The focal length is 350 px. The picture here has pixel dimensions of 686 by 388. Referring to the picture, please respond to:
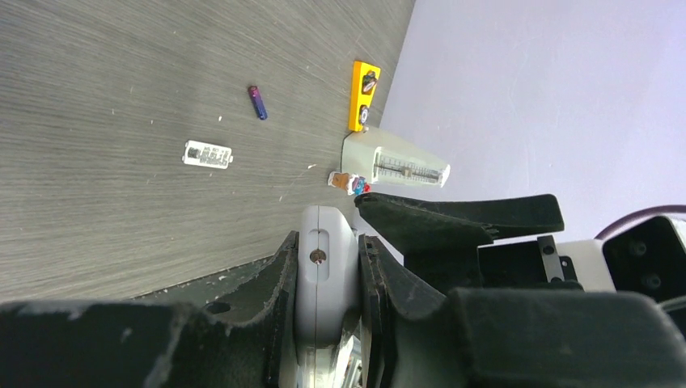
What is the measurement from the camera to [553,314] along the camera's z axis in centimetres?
3.3

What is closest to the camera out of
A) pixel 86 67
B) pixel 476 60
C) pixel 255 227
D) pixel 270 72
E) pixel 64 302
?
pixel 64 302

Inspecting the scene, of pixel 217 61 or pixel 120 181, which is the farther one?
pixel 217 61

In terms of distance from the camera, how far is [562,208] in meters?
0.739

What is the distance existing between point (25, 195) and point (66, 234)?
0.143 feet

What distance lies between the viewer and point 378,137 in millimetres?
698

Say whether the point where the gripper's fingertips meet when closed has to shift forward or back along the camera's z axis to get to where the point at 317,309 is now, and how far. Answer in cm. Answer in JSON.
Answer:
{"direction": "back", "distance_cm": 4.6}

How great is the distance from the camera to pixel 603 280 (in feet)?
0.653

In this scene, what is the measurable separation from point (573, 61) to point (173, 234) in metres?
0.818

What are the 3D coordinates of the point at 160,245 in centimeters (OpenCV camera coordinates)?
(-18.5, 5.1, 35.2)

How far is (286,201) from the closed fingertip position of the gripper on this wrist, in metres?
0.413

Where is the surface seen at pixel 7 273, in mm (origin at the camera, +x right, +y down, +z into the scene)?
(-232, 54, 239)

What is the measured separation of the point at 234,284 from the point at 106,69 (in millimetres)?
318

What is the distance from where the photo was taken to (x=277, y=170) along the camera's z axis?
50.3 cm

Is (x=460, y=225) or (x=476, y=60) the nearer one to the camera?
(x=460, y=225)

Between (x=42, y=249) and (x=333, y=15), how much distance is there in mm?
449

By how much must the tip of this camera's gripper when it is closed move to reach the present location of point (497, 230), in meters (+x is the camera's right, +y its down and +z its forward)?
(0.094, 0.003, 0.055)

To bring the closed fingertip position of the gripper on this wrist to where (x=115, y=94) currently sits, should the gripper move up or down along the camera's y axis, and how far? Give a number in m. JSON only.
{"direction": "up", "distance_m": 0.096}

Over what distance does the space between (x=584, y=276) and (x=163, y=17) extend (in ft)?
1.166

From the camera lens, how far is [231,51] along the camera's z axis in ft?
1.176

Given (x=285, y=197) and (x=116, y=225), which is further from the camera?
(x=285, y=197)

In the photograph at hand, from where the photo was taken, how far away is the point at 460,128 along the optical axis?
0.812m

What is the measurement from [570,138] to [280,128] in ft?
2.034

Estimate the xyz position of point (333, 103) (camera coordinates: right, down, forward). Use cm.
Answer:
(-1.6, -15.6, 59.4)

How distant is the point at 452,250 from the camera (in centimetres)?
22.8

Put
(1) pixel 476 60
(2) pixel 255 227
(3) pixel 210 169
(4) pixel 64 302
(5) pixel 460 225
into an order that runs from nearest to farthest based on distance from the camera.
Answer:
(4) pixel 64 302 < (5) pixel 460 225 < (3) pixel 210 169 < (2) pixel 255 227 < (1) pixel 476 60

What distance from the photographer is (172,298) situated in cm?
38.8
